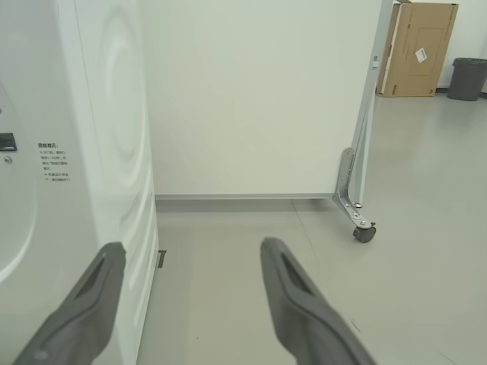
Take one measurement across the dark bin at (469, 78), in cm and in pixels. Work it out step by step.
Physical span ≈ 25.5 cm
Opposite edges: (451, 75), (484, 81)
Span in pixels = √((484 - 451)² + (81 - 75)²) = 34 px
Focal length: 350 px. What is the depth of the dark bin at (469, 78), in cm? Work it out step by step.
Depth = focal length × physical span / span in pixels = 350 × 25.5 / 34 = 262.5 cm
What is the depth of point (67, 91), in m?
0.343
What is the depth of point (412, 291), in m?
0.800
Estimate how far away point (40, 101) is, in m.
0.348
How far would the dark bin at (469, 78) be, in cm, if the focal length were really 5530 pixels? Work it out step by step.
Depth = focal length × physical span / span in pixels = 5530 × 25.5 / 34 = 4147.5 cm
